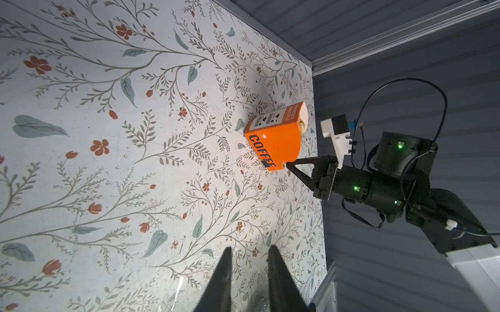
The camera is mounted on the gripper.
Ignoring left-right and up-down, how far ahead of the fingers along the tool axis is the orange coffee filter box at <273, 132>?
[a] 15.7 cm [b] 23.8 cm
[b]
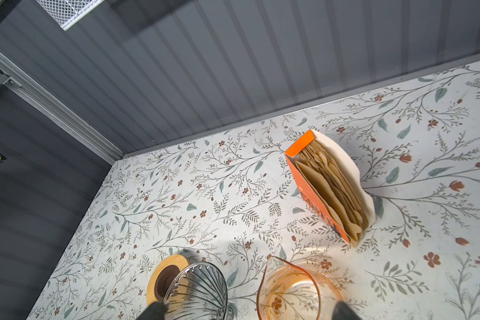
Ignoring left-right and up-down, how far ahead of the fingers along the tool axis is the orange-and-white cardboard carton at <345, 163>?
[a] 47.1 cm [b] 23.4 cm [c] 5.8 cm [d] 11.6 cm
[b]
